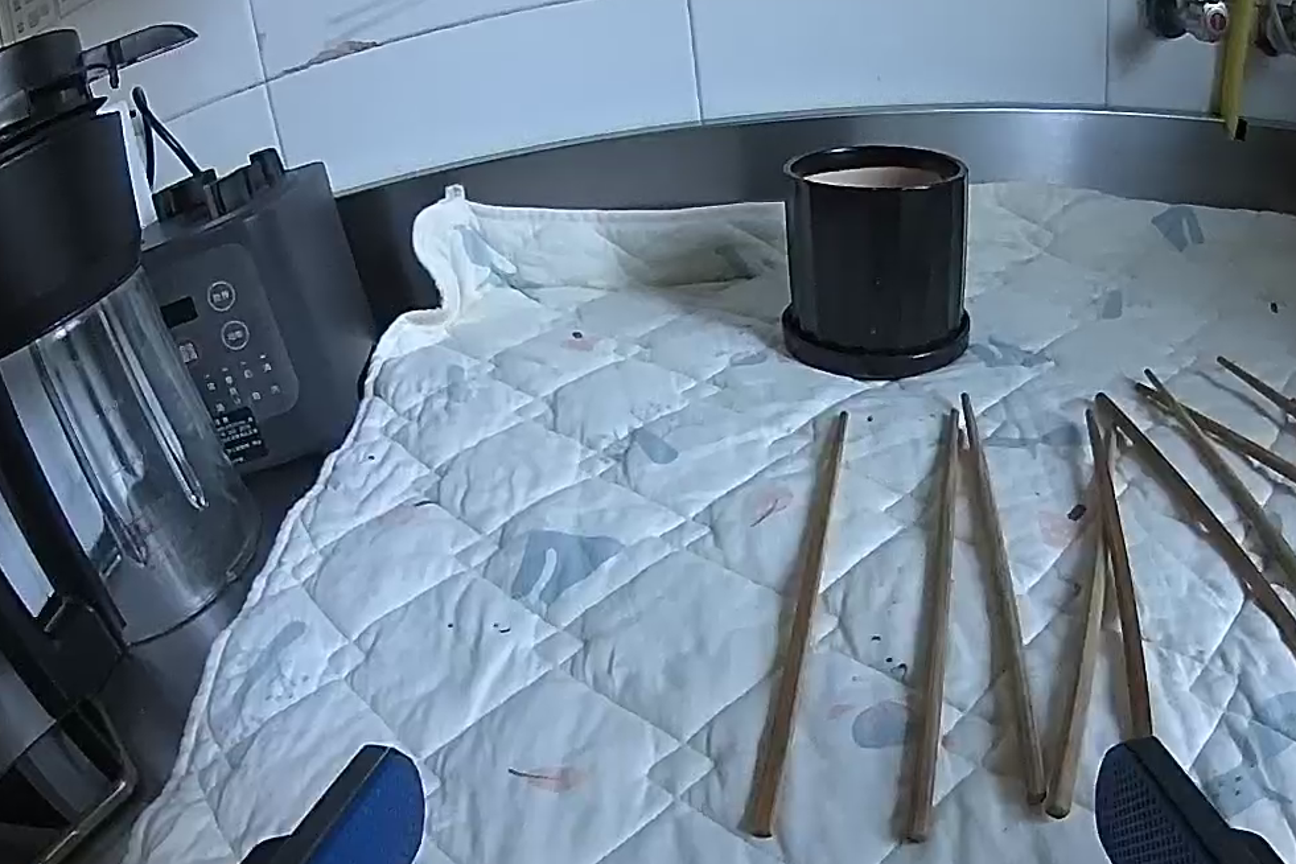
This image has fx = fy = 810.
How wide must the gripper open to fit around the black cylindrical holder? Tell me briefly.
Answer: Probably around 10.1 cm.
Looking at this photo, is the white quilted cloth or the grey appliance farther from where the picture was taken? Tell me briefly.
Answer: The grey appliance, it's more distant.
